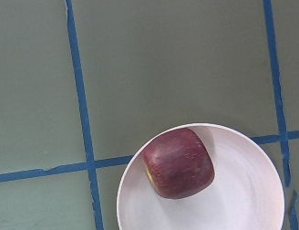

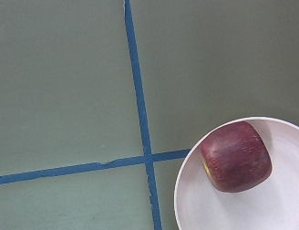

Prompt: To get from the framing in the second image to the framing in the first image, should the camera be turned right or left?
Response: right

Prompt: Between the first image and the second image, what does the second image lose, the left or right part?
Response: right

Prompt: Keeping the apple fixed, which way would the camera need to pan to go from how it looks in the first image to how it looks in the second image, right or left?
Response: left

